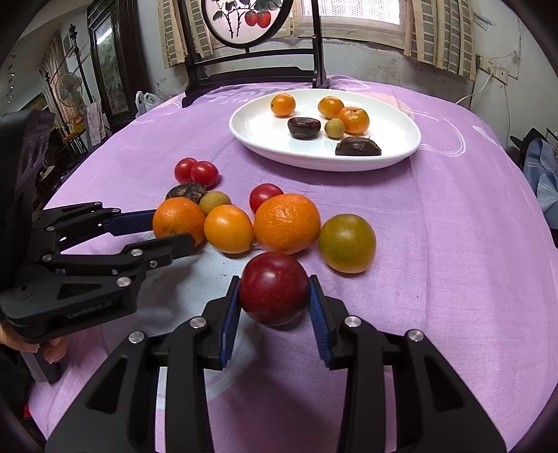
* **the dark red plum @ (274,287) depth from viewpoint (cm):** 9.6
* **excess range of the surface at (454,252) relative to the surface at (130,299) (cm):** 5.2
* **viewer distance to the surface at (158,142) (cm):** 31.6
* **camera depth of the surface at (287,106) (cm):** 28.7
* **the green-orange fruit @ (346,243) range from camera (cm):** 12.1
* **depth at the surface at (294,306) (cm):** 9.9
